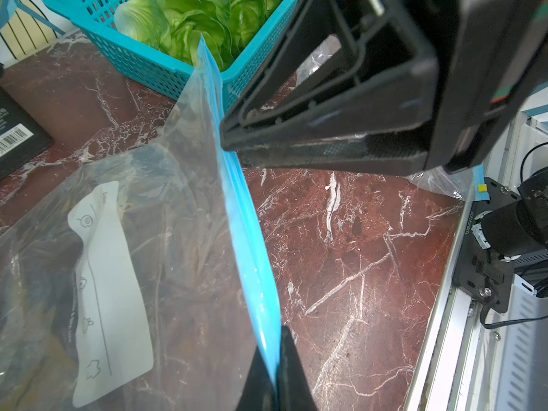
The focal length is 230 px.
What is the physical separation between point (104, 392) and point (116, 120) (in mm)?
326

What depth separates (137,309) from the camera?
10.24 inches

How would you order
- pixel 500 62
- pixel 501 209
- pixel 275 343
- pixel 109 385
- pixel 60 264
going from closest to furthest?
pixel 500 62, pixel 275 343, pixel 109 385, pixel 60 264, pixel 501 209

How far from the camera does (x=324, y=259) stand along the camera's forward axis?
0.309m

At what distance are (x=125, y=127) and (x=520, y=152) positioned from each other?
0.694 metres

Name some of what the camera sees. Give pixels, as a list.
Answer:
- blue zip strip (249, 231)
- clear zipper bag (125, 249)

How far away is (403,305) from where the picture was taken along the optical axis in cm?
30.0

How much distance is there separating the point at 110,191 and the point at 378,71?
346mm

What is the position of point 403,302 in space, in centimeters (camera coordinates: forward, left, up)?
(30.1, -16.9, -11.9)

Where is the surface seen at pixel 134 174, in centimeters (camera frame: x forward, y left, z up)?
(31.9, 19.3, 4.1)

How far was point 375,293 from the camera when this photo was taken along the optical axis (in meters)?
0.301

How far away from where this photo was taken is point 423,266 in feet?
1.061

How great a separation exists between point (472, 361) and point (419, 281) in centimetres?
10.0

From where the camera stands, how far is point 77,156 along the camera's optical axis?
319mm

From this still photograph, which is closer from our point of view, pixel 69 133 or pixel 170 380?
pixel 170 380

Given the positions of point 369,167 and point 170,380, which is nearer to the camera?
point 369,167

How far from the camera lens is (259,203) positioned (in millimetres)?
328

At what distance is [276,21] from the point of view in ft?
1.042
